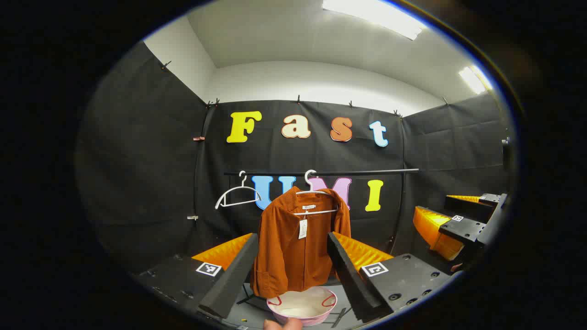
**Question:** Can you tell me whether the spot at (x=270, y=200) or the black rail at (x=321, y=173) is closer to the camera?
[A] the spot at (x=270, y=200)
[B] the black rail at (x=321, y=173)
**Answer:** [B]

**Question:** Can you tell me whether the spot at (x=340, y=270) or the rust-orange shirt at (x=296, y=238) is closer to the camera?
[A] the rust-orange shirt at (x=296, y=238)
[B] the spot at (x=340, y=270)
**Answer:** [B]

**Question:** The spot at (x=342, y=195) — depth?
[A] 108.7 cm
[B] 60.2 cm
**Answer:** [A]

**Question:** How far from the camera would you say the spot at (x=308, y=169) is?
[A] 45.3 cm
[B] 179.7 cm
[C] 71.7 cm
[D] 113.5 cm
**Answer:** [D]

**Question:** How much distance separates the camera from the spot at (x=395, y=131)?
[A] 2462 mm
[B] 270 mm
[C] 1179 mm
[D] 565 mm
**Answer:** [C]

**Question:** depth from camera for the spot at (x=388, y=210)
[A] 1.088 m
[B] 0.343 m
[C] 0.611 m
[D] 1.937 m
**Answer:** [A]

